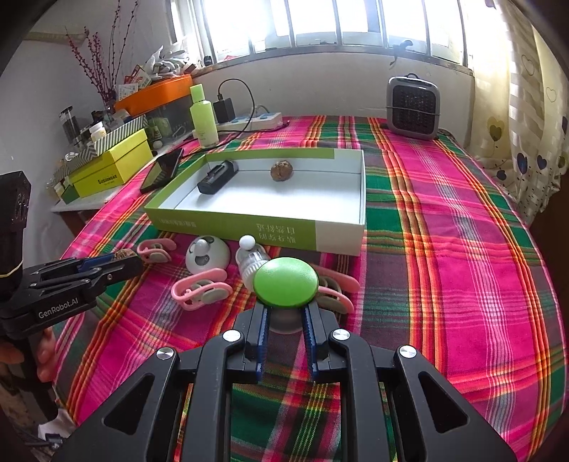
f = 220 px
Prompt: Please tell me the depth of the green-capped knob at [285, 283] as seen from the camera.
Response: 10.8 centimeters

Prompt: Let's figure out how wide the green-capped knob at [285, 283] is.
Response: 3.3 centimeters

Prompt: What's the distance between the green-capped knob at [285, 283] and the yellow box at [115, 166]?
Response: 52.4 centimeters

